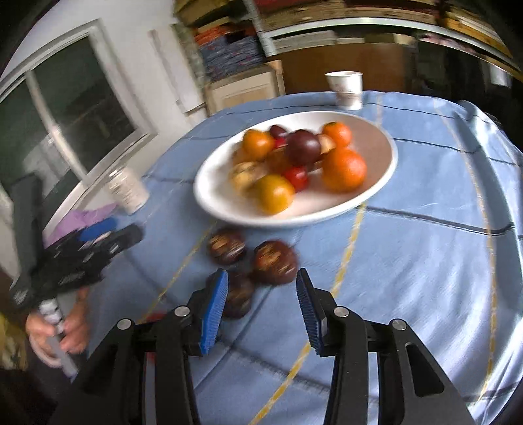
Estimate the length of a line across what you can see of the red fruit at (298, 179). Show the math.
Actual span ≈ 2.5 cm
Opposite edges: (292, 167), (303, 189)
Apparent span = √((303 − 292)² + (189 − 167)²) = 25 px
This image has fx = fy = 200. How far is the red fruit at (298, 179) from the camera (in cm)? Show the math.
Distance = focal length × actual span ÷ apparent span = 200 × 2.5 ÷ 25 = 20.0 cm
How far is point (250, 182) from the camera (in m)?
0.206
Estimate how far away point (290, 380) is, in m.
0.108
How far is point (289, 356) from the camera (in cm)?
12.1
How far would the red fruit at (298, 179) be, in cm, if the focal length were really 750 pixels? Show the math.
Distance = focal length × actual span ÷ apparent span = 750 × 2.5 ÷ 25 = 75.0 cm
